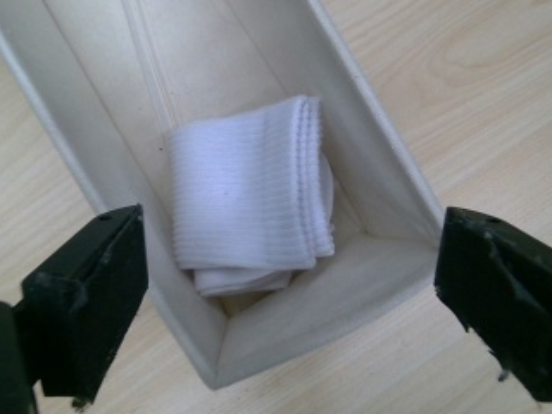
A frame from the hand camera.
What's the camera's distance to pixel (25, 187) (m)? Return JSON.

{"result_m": 0.222}

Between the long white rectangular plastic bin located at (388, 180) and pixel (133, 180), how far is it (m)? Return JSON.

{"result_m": 0.134}

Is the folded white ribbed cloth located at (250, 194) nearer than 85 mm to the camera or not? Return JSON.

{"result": false}

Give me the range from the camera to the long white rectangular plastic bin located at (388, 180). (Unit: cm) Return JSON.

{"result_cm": 15.1}

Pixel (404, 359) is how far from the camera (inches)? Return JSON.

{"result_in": 9.1}

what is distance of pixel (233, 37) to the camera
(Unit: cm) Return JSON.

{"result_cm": 22.8}

